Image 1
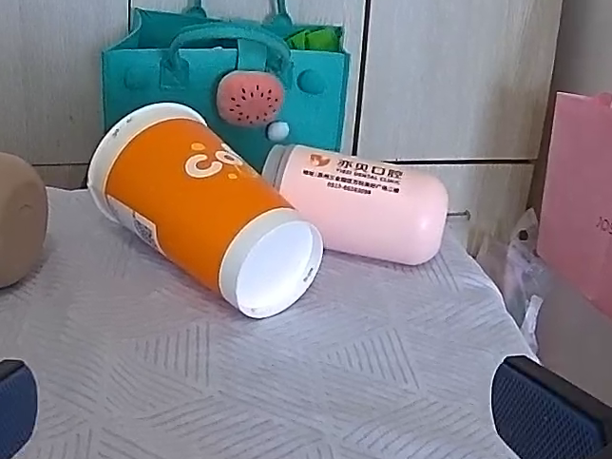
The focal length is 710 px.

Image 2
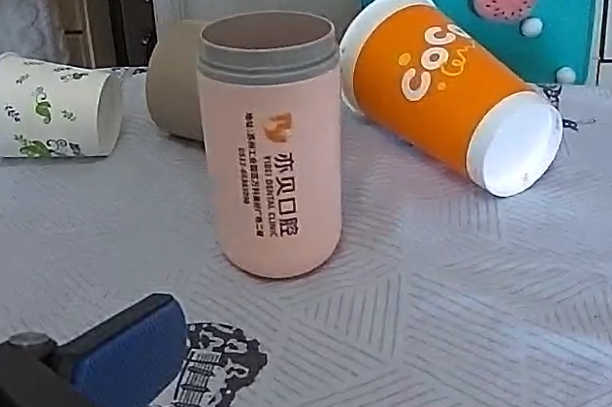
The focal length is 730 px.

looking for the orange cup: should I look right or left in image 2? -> Right.
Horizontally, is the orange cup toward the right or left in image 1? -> Left.
